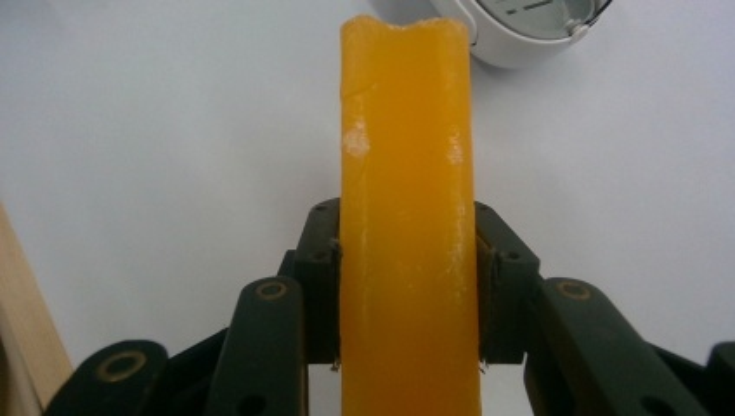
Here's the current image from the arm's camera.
Question: does the bar seen at column 408, row 226 sit further than 200 mm away from the lens
Write 1 for yes and 0 for no.
Answer: 0

Question: Give me the range from the camera to the white soap dish seen at column 520, row 30.
Answer: 187 mm

Question: What's the camera depth reading for the surface at column 330, row 132?
Answer: 216 mm

Question: I want to know how far the bar seen at column 408, row 226 is from the white soap dish seen at column 520, row 30.
Answer: 157 mm

